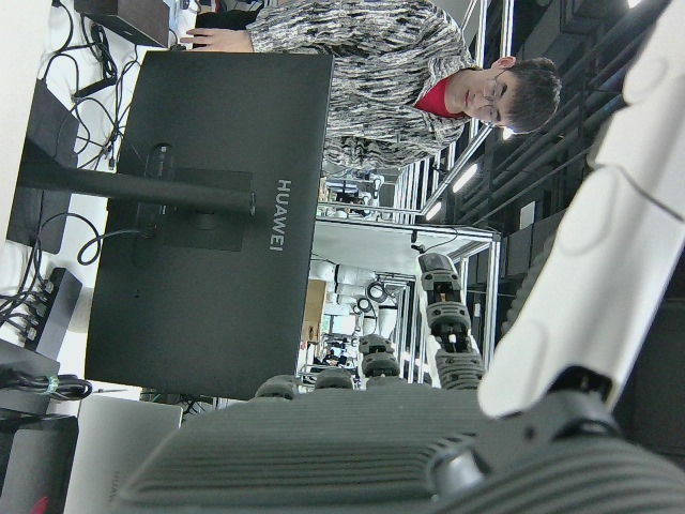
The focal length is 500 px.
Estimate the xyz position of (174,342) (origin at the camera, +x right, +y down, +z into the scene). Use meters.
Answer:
(-0.240, 0.116, 0.706)

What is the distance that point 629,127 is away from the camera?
3.96 inches

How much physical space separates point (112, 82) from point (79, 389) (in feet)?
1.78

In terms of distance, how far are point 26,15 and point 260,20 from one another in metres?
0.95

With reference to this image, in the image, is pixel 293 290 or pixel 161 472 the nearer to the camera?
pixel 161 472

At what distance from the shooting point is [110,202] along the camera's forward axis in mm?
758

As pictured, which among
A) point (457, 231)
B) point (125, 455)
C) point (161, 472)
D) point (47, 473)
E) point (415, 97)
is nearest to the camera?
point (161, 472)

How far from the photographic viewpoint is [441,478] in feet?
0.28

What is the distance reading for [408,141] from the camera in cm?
174.1

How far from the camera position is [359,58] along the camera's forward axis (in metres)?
1.54

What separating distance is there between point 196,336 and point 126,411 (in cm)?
31.6

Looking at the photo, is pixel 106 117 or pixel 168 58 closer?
pixel 168 58

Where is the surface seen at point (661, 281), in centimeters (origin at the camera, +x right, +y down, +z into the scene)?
(6.1, 0.4, 9.5)

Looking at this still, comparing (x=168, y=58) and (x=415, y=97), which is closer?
(x=168, y=58)

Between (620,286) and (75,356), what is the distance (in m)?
0.94

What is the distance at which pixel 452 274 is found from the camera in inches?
9.70

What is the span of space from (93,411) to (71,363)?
0.10 m

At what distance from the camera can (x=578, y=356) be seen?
9.1 centimetres

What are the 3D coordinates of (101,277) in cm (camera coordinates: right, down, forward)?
(-36.2, 2.6, 74.0)

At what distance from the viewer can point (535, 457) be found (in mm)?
77

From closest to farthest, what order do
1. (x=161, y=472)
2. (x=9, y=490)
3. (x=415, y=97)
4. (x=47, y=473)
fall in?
(x=161, y=472) < (x=9, y=490) < (x=47, y=473) < (x=415, y=97)

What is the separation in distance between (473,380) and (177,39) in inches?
46.53

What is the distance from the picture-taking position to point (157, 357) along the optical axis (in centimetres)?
70.7
